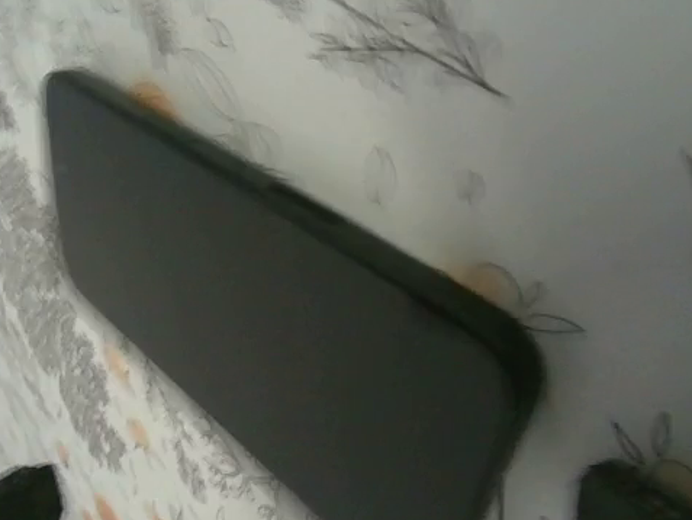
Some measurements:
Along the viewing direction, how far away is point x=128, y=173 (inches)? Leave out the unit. 6.0
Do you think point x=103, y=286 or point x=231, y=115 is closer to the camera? point x=231, y=115
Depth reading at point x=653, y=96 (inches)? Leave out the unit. 3.0
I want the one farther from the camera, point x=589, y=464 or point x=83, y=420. point x=83, y=420
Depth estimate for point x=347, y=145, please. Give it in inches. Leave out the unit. 4.4
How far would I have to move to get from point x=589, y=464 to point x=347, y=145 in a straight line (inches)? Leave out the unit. 2.6
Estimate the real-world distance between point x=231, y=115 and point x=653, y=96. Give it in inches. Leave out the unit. 3.2
